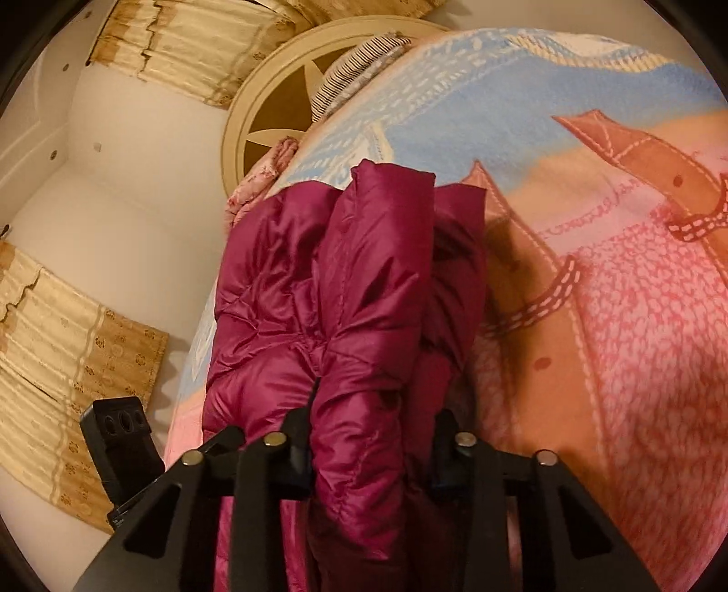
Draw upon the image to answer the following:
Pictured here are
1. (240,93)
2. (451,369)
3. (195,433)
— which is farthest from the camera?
(240,93)

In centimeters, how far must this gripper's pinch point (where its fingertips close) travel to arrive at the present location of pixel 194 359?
92.6

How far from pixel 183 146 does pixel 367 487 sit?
7.663 ft

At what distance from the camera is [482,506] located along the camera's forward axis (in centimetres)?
4.9

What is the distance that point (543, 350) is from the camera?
10.4cm

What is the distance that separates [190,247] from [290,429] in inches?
104.71

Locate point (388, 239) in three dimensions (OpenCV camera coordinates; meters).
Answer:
(0.007, -0.022, 0.082)

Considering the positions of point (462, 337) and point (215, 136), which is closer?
point (462, 337)

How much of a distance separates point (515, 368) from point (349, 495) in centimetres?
9.0

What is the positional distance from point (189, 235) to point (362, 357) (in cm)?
273.4

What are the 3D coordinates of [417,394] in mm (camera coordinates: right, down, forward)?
(17, 26, 87)

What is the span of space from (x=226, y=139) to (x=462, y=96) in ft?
5.933

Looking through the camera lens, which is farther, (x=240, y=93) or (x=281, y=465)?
(x=240, y=93)

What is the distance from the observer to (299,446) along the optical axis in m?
0.075

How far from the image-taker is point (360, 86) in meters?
0.960

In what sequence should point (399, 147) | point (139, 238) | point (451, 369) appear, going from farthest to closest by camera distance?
1. point (139, 238)
2. point (399, 147)
3. point (451, 369)

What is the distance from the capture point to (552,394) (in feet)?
0.306

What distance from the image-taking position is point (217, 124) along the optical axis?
138.8cm

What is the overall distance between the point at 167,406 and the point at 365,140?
198.5 centimetres

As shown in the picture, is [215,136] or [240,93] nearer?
[240,93]

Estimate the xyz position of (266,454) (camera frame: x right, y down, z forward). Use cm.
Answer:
(-2.8, 4.0, 6.8)

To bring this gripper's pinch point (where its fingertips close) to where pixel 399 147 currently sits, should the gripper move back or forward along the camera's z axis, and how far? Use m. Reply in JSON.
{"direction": "forward", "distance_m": 0.189}

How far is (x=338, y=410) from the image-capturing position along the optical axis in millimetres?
75

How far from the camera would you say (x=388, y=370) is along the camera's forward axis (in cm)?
7.8

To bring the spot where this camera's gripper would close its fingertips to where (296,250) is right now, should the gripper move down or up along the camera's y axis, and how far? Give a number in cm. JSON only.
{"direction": "up", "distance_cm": 6.7}

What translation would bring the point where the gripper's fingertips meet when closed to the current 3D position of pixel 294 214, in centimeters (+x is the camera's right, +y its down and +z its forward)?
(-3.8, -8.7, 0.6)

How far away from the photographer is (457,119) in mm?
249
